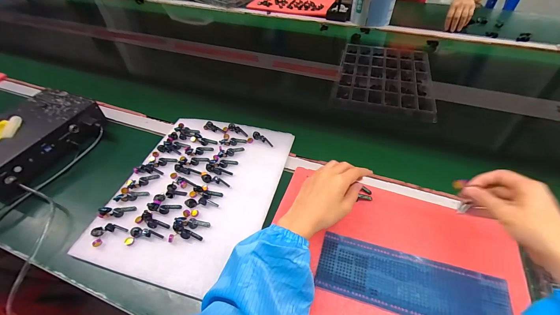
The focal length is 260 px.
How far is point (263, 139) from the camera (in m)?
0.544
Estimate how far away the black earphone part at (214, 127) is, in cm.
57.1
